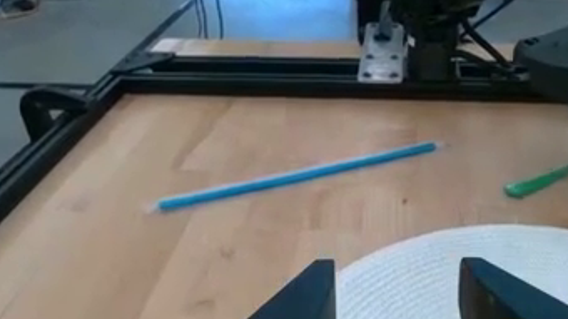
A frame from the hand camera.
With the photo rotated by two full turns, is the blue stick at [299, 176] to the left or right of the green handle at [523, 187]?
Left
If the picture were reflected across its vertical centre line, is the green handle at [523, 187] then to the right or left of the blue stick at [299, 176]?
Left
